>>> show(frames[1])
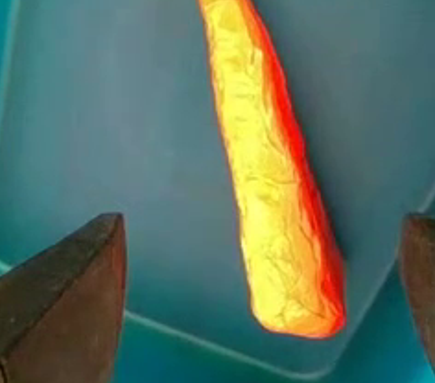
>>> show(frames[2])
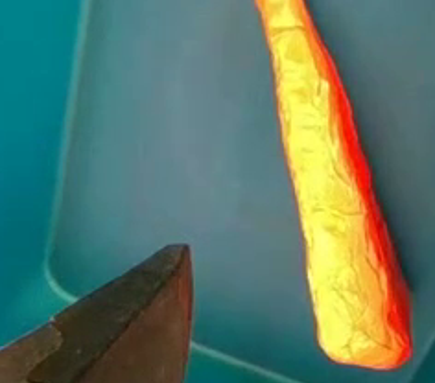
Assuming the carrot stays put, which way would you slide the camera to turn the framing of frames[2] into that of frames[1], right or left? right
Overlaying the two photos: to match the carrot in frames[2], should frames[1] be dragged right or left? right
